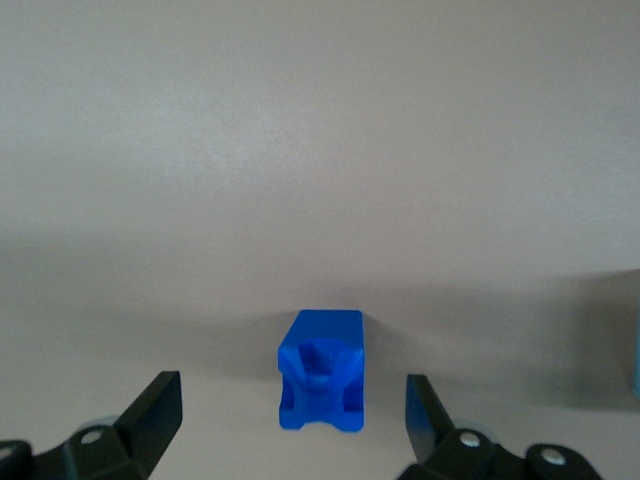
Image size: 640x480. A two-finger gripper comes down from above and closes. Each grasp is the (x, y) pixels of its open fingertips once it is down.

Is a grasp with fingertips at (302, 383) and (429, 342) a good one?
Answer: No

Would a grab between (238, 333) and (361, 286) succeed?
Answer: No

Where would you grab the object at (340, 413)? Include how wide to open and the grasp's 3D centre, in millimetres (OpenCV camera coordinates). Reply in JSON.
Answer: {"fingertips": [[267, 369], [381, 372]], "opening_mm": 66, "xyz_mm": [0, 76, 224]}

